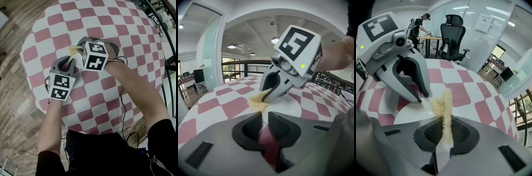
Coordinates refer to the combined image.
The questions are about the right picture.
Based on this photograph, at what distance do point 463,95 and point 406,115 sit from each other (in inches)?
6.59

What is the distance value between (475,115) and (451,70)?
0.679ft

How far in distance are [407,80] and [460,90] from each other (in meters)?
0.181

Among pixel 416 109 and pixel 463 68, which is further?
pixel 463 68

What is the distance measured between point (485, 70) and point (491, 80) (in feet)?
2.298

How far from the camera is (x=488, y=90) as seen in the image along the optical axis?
199 millimetres

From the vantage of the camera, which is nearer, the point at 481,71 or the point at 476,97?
the point at 476,97

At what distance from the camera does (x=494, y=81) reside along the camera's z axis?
1.617m

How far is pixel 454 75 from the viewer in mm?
214

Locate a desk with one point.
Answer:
[428, 37]

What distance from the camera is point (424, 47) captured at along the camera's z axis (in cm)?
204.5

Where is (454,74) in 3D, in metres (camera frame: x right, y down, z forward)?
(0.045, -0.057, 0.216)

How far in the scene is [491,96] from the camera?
0.177 m

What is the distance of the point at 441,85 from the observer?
168 mm

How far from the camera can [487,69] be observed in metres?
2.169

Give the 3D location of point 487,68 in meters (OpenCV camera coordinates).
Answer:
(2.342, -1.089, 2.192)

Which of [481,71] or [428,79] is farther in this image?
[481,71]

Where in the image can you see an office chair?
(454,32)

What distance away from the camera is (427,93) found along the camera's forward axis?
4.22 inches
